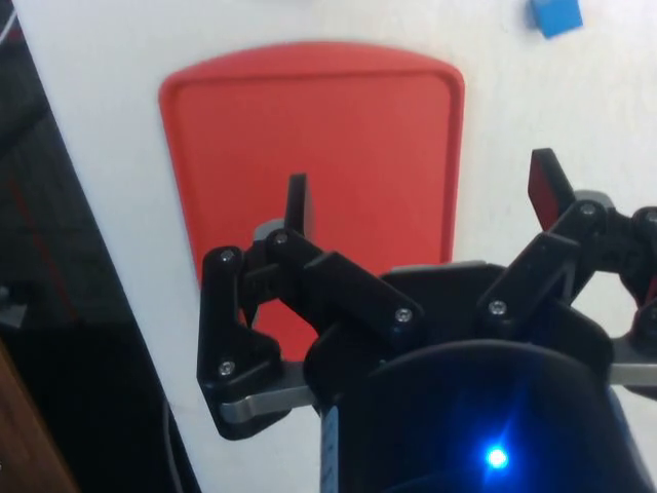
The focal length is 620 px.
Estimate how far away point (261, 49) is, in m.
0.50
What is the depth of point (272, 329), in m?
0.70
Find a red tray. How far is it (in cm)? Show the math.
Position in the image: (309, 155)
Edge pixels: (172, 160), (457, 156)
Size in pixels = √((457 - 172)² + (160 - 156)²) = 285 px
Physical size ≈ 25.8 cm
Depth = focal length · physical size / size in pixels = 620 · 25.8 / 285 = 56.1 cm
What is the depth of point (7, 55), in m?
1.32
